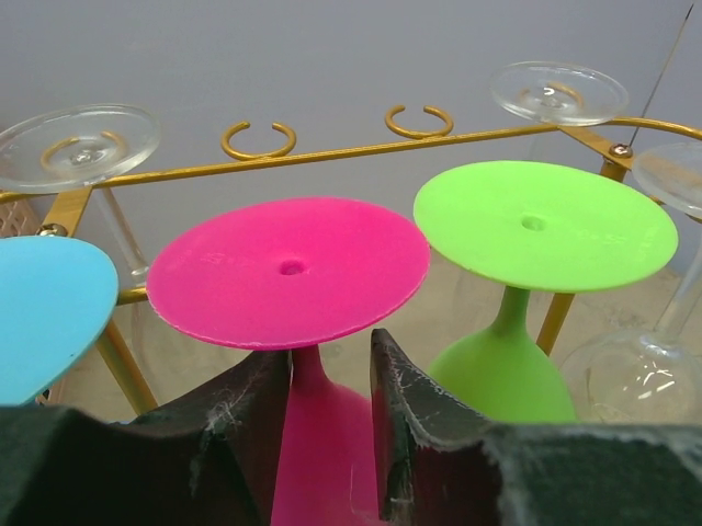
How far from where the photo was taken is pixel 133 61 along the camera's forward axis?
438 millimetres

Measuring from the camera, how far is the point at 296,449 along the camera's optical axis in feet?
0.442

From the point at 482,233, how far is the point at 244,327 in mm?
74

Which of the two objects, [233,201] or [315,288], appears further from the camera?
[233,201]

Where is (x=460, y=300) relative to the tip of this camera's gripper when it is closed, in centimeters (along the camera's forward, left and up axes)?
(43.0, -14.8, -2.1)

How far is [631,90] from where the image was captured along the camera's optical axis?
0.643 metres

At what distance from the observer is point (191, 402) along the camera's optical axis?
0.085m

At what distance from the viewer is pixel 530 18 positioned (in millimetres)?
529

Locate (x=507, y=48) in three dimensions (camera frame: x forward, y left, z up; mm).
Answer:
(546, -195, 281)

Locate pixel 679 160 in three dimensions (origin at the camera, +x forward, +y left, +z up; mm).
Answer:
(166, -127, 42)

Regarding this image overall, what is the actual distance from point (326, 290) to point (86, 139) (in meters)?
0.153

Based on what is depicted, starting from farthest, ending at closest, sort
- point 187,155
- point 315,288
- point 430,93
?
1. point 430,93
2. point 187,155
3. point 315,288

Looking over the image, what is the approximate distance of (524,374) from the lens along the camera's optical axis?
160 millimetres

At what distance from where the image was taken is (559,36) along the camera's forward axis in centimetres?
55.6

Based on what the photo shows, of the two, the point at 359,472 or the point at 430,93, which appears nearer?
the point at 359,472

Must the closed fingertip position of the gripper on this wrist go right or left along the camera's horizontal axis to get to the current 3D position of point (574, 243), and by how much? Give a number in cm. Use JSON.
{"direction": "right", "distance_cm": 7.0}

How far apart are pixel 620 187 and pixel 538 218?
0.033 metres

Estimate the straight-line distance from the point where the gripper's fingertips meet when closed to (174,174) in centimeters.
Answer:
10.0

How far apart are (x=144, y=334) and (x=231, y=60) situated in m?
0.345

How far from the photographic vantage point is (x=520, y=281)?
0.109 metres

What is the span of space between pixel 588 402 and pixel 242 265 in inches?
7.02

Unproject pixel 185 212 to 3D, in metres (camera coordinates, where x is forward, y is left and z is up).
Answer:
(0.563, 0.226, 0.073)

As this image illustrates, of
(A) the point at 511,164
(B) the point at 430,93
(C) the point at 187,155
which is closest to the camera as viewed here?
(A) the point at 511,164

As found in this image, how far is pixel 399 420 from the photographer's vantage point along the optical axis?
8.9cm

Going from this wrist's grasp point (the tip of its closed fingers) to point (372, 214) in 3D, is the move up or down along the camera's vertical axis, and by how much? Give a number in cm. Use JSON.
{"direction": "up", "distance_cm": 4.1}

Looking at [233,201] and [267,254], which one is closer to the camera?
[267,254]

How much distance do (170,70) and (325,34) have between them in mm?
173
